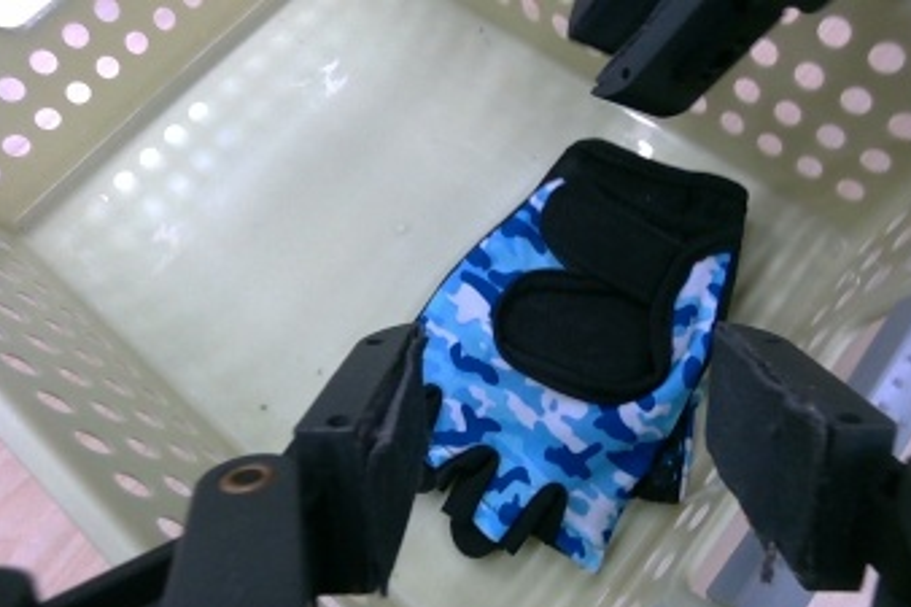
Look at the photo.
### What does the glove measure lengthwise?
Roughly 5.4 inches

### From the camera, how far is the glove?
Roughly 7.2 inches

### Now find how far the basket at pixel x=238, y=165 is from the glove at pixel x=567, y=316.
Roughly 6.0 inches

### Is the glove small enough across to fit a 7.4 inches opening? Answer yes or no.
Yes

